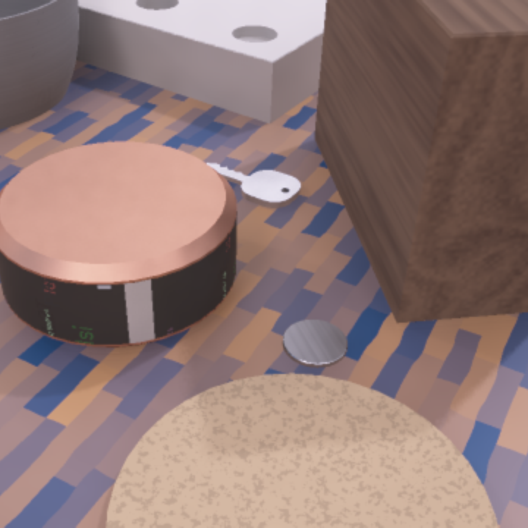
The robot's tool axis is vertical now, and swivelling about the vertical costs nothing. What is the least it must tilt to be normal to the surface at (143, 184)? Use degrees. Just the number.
0

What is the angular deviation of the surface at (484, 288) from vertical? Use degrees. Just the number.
0

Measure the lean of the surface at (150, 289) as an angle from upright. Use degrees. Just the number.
0

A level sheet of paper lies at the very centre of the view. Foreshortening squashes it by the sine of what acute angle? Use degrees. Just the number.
38

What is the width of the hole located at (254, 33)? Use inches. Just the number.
1

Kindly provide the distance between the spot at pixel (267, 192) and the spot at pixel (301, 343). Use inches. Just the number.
4

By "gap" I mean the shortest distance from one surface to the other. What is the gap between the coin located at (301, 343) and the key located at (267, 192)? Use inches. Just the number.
3

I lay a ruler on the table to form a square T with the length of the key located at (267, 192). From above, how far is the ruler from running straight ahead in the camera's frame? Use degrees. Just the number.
31

